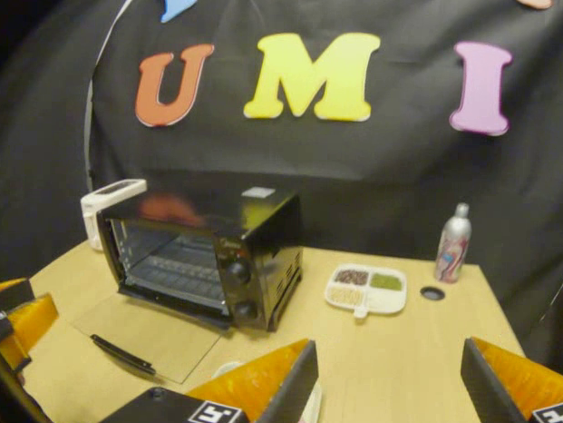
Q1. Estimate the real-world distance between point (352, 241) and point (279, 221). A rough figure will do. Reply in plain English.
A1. Point (279, 221) lies at a distance from point (352, 241) of about 367 millimetres.

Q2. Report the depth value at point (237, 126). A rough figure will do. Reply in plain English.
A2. In camera coordinates, point (237, 126) has a depth of 783 millimetres.

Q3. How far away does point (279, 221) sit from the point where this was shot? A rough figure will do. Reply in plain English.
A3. Looking through the camera, point (279, 221) is about 490 millimetres away.

